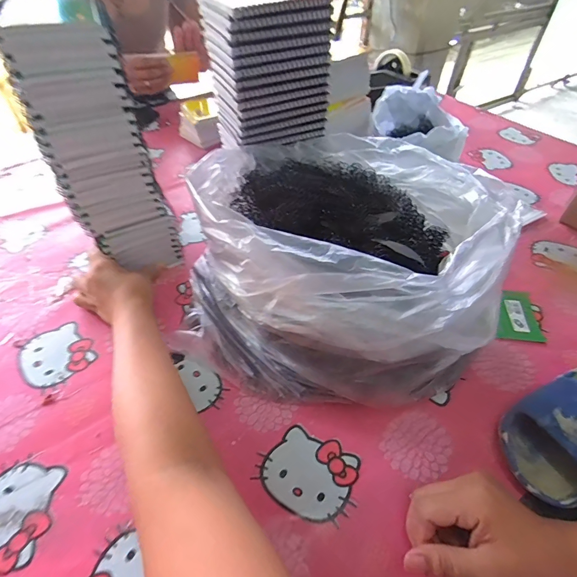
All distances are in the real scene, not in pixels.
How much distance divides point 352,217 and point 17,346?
16.07 inches

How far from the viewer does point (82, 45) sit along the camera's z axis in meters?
0.318

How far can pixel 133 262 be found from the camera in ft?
1.559

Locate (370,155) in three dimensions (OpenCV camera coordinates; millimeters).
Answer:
(110, -179, 492)

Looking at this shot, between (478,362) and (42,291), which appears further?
(42,291)

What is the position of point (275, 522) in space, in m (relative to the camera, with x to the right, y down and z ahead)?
(-0.011, 0.199, 0.310)

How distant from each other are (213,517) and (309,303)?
16.1 cm

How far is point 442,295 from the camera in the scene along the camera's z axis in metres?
0.308

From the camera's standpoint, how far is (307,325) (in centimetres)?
30.8

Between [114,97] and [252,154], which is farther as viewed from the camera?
[252,154]

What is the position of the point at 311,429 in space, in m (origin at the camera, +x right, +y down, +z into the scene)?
(0.023, 0.141, 0.364)

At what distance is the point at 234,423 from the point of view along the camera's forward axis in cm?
36.7

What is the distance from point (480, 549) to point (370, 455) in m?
0.110

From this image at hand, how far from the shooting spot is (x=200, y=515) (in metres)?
0.214

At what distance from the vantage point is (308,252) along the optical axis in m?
0.282

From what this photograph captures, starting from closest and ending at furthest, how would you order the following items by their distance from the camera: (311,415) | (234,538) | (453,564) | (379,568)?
1. (234,538)
2. (453,564)
3. (379,568)
4. (311,415)

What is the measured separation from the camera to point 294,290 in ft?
0.979

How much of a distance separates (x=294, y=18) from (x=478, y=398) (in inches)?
17.90

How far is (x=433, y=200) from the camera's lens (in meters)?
0.449

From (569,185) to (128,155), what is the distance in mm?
748

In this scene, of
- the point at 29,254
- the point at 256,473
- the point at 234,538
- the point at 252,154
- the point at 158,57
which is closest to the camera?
the point at 234,538

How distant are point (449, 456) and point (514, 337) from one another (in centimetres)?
18.1

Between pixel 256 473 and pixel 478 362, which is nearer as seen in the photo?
pixel 256 473
